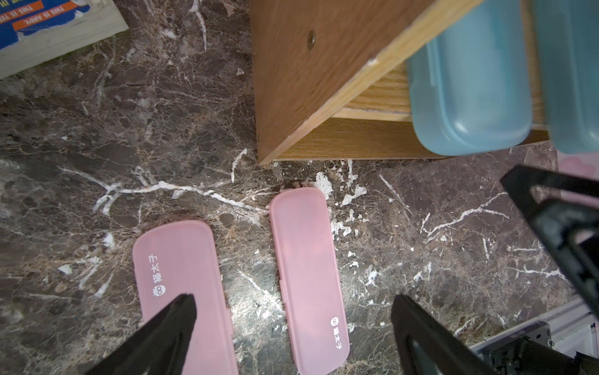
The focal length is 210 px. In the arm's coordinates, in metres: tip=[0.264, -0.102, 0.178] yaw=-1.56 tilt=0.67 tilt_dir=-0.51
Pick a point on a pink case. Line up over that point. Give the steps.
Pink case: at (304, 247)
Where the gripper would land: (241, 245)
Gap right in the picture ≈ 0.075 m
Gap up in the picture ≈ -0.005 m
Picture right, in the arm's axes = (cos(yaw), sin(yaw)) = (cos(-1.56), sin(-1.56)) = (0.011, -1.000)
Picture up, in the arm's axes = (-sin(yaw), cos(yaw)) = (1.000, 0.011)
Move = gap right * picture right + gap up * picture up = 0.075 * (0.011, -1.000) + (-0.005) * (1.000, 0.011) = (-0.004, -0.075) m
Target = tip + move = (0.264, -0.102) + (-0.004, -0.075) = (0.260, -0.177) m
Distance to move = sqrt((-0.004)^2 + (-0.075)^2) = 0.075 m
Already lined up (within 0.02 m)? 0.075 >= 0.02, so no
